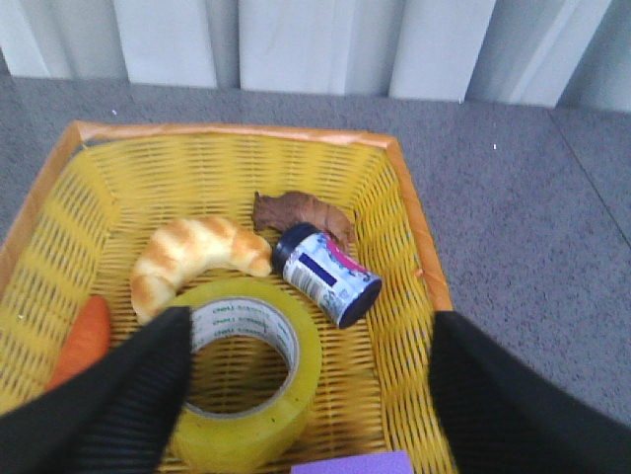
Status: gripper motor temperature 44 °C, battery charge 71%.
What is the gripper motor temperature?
44 °C
Between the tape at (307, 359) and the surface at (200, 340), how far is it? In inches, please. Leave out the unit.
3.4
What is the depth value of the tape at (307, 359)? In inches, please. Leave out the unit.
11.7
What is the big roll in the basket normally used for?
Sealing boxes and packages
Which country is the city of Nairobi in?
Kenya
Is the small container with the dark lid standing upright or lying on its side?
Lying on its side
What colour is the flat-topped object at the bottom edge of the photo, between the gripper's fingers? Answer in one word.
Purple
